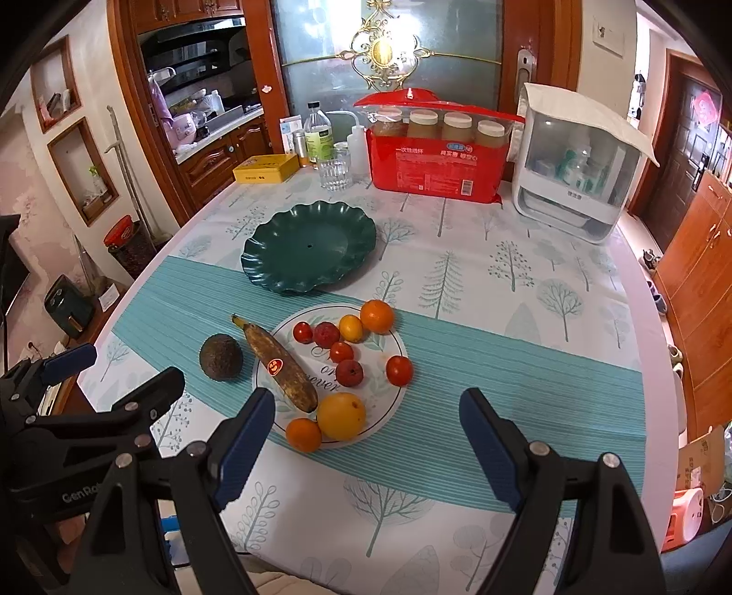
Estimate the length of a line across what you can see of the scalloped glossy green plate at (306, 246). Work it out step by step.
Physical size ≈ 24.5 cm
Opposite edges: (242, 269), (374, 223)
Size in pixels = √((374 - 242)² + (269 - 223)²) = 140 px
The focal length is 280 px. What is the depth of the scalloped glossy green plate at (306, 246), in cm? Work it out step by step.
Depth = focal length × physical size / size in pixels = 280 × 24.5 / 140 = 49.0 cm
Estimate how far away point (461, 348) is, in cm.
35.4
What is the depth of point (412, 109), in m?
0.43
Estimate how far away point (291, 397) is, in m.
0.30
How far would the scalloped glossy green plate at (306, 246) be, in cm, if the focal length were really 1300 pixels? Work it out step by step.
Depth = focal length × physical size / size in pixels = 1300 × 24.5 / 140 = 227.5 cm
